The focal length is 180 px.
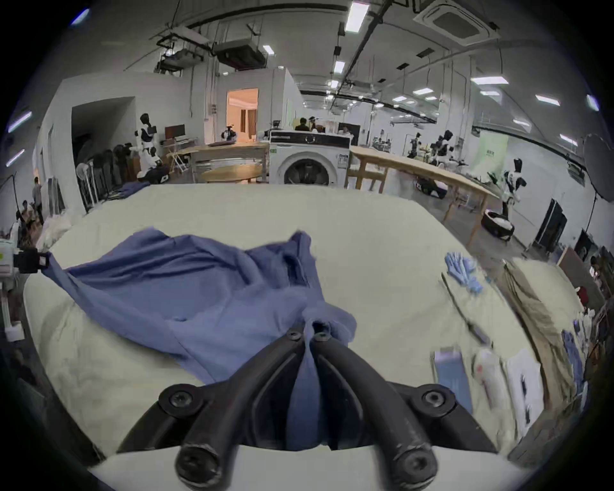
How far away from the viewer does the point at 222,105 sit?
4424mm

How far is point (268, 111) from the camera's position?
471.6 cm

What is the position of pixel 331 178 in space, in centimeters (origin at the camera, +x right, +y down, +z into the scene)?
(18.5, -50.8, 131.8)

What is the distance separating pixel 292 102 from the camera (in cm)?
553.2

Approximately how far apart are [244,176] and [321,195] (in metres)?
1.035

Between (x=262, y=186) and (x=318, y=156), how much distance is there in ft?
1.847

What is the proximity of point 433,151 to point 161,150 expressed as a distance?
6887mm

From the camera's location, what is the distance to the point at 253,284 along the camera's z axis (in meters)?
0.305

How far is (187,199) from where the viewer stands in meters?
0.690

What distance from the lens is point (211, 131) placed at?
4729 mm

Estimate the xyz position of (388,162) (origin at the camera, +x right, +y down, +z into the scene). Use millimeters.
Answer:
(607, -623, 1182)

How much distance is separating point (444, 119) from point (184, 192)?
7031 mm

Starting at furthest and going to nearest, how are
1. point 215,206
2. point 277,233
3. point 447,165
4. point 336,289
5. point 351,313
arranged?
1. point 447,165
2. point 215,206
3. point 277,233
4. point 336,289
5. point 351,313

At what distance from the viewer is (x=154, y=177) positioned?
253.6cm

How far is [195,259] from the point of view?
0.338 meters

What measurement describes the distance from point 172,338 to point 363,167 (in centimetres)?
145.9

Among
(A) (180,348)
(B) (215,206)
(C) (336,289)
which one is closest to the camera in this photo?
(A) (180,348)

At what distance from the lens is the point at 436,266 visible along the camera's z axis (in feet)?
1.411

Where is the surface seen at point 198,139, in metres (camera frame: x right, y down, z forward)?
(-3.459, -3.363, 4.470)

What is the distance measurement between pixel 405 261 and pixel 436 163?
13.407ft

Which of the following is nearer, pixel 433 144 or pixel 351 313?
pixel 351 313

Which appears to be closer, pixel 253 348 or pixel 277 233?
pixel 253 348

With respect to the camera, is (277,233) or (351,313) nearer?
(351,313)
